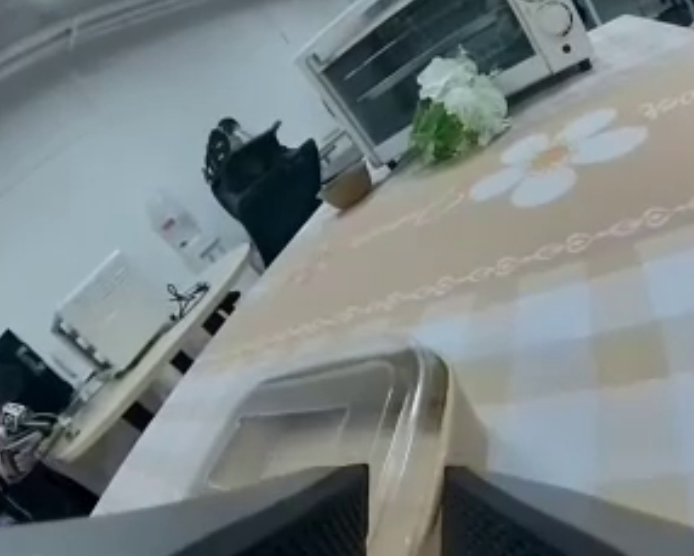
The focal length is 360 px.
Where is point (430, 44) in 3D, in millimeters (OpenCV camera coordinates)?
(120, -367, 510)

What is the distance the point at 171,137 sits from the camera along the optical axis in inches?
126.48

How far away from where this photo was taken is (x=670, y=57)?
302 mm

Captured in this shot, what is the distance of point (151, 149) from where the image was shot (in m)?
3.095

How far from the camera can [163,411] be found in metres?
0.496

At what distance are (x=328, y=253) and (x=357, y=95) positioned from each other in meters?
0.298

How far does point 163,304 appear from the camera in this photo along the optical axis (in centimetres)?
111.4

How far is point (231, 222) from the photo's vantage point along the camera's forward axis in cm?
342.6

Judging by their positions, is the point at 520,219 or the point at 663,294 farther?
the point at 520,219

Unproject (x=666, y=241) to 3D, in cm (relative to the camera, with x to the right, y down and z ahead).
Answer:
(16.6, -2.1, 14.8)

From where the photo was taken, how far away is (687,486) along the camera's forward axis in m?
0.075

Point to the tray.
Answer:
(309, 406)

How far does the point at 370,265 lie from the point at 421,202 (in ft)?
0.378

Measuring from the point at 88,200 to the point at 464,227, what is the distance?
10.971 ft

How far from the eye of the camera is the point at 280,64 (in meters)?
4.085

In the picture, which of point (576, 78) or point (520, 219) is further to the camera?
point (576, 78)

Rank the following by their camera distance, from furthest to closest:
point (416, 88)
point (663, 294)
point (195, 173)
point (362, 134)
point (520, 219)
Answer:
point (195, 173)
point (362, 134)
point (416, 88)
point (520, 219)
point (663, 294)

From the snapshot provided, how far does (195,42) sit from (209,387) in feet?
13.950
